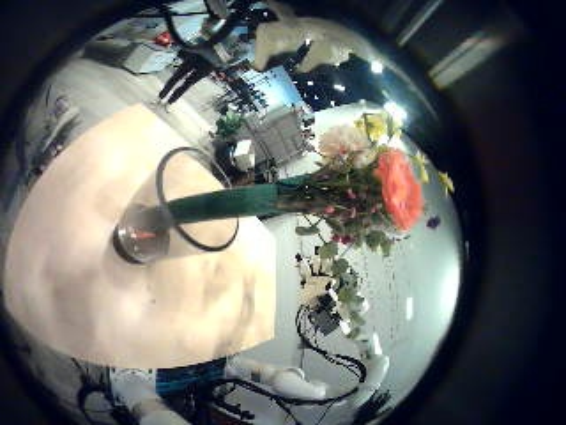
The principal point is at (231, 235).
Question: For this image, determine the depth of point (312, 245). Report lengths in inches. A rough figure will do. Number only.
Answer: 51

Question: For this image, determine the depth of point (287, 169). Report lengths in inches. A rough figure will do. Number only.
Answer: 81

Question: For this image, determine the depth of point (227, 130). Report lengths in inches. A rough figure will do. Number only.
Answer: 58

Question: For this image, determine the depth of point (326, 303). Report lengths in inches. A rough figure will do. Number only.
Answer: 11

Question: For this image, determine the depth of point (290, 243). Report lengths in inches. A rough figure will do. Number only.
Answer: 60

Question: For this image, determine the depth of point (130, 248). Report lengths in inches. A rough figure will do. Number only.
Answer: 6

